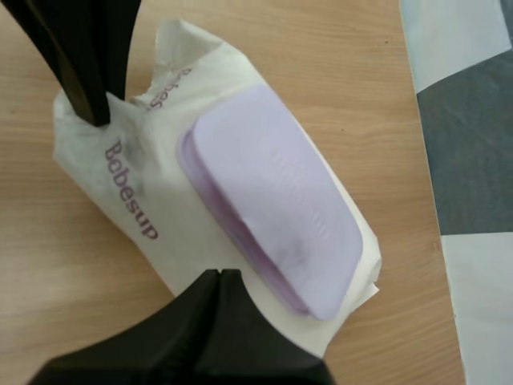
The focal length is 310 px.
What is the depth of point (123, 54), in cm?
13.2
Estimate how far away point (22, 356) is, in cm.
16.9
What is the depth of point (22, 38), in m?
0.193
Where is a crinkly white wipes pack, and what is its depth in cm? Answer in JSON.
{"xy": [127, 164], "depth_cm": 13.9}
